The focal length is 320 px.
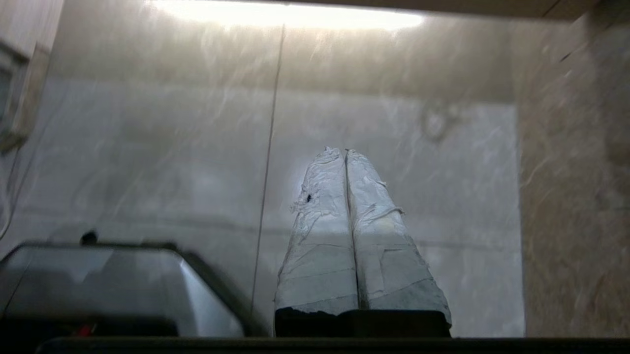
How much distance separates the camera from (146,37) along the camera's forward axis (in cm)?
80.9

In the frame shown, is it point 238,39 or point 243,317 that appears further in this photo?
point 238,39

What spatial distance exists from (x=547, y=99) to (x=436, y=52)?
27.0 cm

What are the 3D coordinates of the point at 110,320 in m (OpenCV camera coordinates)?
(-0.289, 0.201, 0.447)

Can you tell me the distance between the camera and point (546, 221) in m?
0.632

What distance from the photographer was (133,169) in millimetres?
743

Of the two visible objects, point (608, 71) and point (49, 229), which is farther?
point (49, 229)

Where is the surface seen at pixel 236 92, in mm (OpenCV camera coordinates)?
(-192, -210, 776)

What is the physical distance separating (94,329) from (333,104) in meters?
0.617

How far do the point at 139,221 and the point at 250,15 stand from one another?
1.883 feet

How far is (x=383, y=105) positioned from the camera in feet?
2.500

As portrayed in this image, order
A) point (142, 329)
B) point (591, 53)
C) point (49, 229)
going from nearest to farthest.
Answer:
1. point (142, 329)
2. point (591, 53)
3. point (49, 229)

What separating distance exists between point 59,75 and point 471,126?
1021 millimetres

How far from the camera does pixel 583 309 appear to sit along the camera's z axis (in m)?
0.528

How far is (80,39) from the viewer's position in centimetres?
81.2

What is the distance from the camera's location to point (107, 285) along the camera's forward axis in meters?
0.454

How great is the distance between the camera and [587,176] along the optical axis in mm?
540

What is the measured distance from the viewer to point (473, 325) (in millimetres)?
675

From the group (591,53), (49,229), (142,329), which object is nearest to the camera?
(142,329)

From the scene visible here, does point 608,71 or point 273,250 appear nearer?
point 608,71

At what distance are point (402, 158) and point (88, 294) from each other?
0.634 metres

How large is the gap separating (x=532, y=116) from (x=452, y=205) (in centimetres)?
25.8

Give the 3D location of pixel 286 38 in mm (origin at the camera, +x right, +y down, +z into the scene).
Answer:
(-75, -353, 802)
